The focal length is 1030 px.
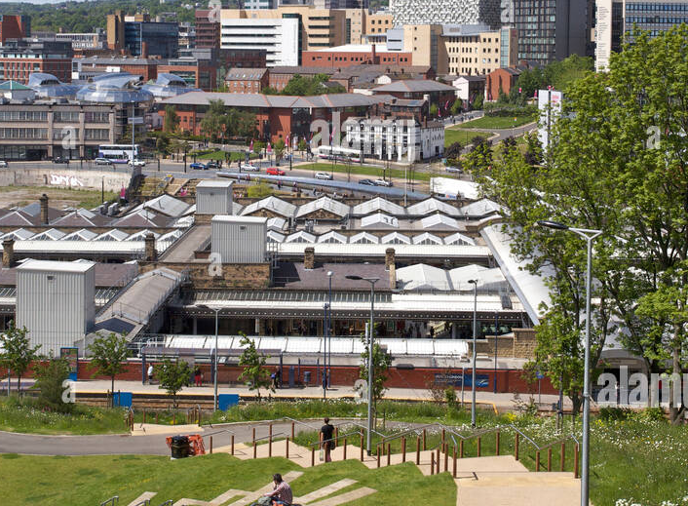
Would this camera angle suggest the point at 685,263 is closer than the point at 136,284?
Yes

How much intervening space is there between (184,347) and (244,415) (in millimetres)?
8485

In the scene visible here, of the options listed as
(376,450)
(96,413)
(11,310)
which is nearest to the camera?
(376,450)

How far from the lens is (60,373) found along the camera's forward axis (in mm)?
33694

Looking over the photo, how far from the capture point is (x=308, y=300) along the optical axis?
45119mm

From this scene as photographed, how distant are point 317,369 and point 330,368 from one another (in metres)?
0.51

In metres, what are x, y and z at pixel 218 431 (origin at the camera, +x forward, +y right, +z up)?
(30.55, -3.66, -5.19)

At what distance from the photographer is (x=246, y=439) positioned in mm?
29646

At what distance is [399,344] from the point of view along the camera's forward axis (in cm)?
4137

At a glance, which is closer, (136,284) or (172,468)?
(172,468)

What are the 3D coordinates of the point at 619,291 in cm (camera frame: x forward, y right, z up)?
(2667, 715, -98)

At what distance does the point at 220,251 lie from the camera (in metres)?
47.6

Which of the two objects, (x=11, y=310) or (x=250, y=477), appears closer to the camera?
(x=250, y=477)

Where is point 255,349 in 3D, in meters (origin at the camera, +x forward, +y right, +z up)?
(36.91, -3.13, -3.41)

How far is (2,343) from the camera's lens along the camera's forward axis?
3861 centimetres

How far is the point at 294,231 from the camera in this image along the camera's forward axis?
6102cm

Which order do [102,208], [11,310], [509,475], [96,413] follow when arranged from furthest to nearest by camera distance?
[102,208] > [11,310] > [96,413] > [509,475]

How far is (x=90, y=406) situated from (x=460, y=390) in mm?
13101

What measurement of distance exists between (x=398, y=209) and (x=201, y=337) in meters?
31.9

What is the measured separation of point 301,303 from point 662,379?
17.1m

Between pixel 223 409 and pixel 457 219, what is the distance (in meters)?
34.7

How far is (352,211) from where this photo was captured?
72465mm

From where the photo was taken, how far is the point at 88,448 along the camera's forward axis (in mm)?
29124
